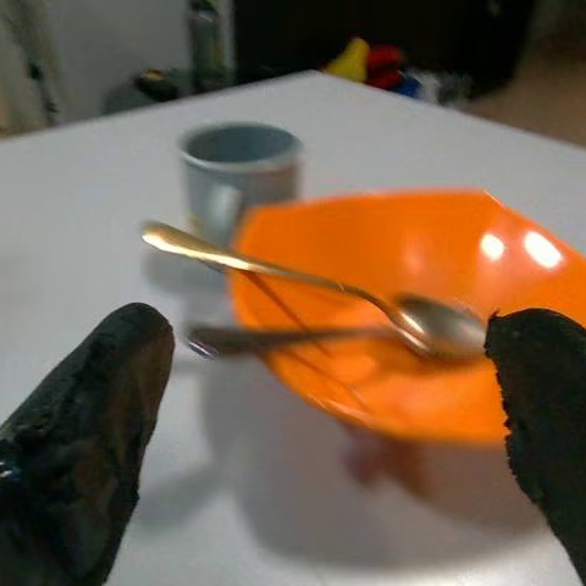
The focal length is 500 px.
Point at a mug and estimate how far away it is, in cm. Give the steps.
Location: (238, 177)
Endpoints: (187, 190), (298, 175)
Apparent span = √((298 - 187)² + (190 - 175)²) = 112 px
Real span ≈ 6.9 cm
Depth = focal length × real span / apparent span = 500 × 6.9 / 112 = 30.8 cm
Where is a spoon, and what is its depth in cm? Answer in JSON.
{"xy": [444, 330], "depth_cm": 25.6}
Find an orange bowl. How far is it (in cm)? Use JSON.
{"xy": [449, 244], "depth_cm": 29.6}
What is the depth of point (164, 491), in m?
0.21
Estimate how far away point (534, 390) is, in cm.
8.4
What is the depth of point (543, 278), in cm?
26.2
